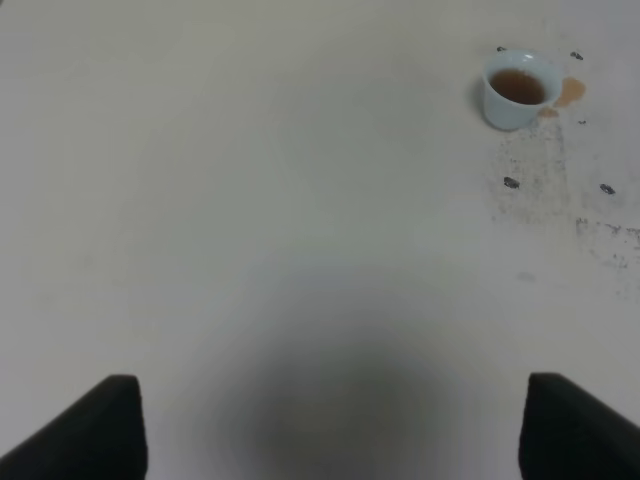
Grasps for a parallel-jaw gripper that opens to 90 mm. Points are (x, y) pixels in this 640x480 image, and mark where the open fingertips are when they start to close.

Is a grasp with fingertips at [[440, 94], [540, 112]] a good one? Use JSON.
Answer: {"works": false, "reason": "finger_hits_object"}

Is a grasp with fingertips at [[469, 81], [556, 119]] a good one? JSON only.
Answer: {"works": true}

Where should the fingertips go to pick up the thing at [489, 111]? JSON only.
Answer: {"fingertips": [[463, 82], [560, 122]]}

